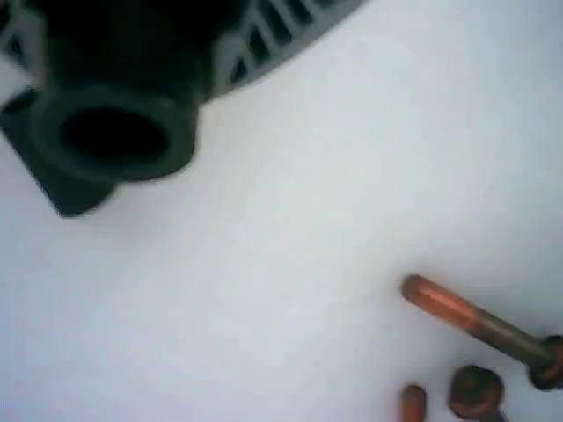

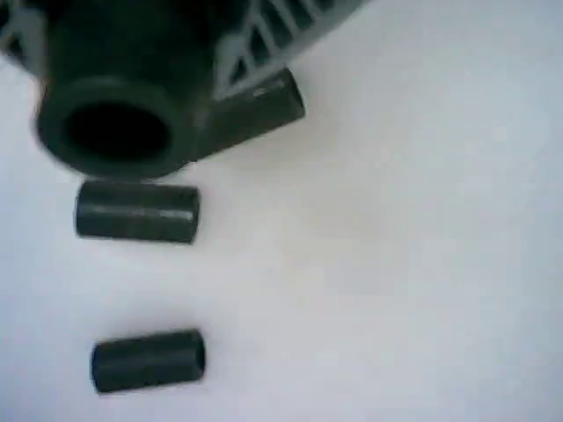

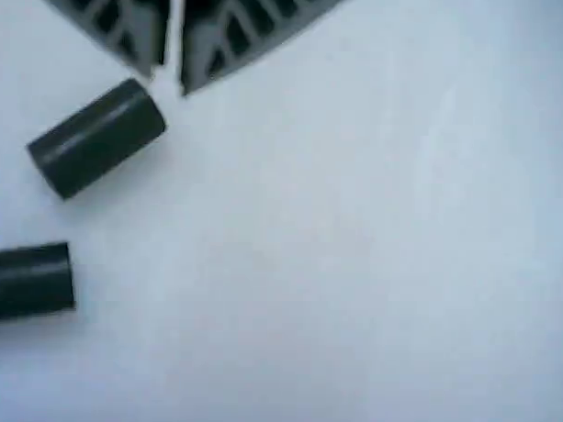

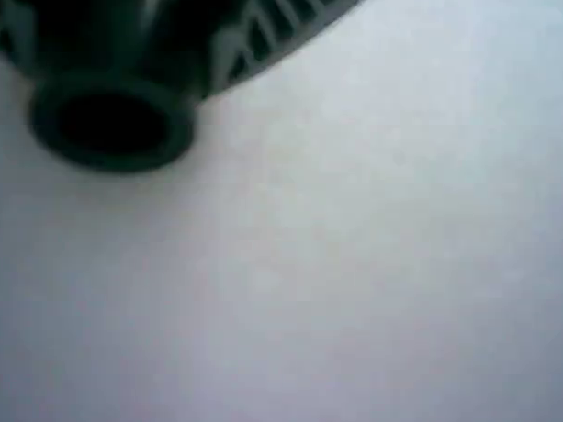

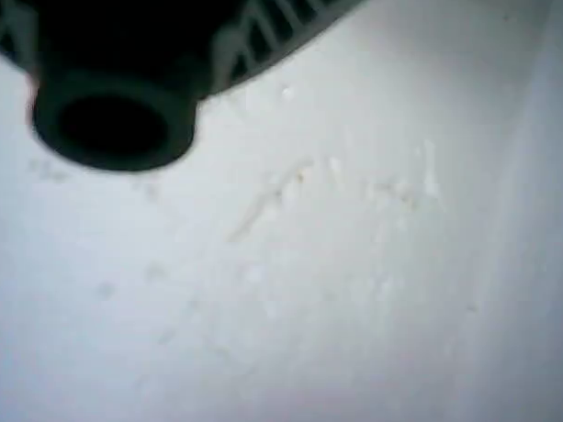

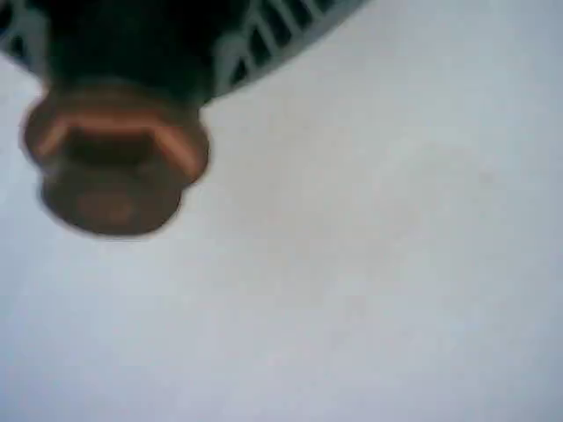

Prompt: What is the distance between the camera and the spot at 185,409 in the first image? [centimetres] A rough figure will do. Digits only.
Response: 21

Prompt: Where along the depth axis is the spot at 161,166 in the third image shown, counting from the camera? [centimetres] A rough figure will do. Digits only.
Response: 28

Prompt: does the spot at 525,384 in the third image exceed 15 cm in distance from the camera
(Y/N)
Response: Y

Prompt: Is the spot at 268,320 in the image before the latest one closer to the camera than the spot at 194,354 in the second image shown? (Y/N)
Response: N

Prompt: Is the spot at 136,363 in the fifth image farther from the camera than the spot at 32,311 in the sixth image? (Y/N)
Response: Y

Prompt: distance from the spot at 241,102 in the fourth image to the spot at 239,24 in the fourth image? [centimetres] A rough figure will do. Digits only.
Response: 5

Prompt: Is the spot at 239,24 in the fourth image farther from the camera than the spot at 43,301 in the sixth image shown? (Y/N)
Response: N

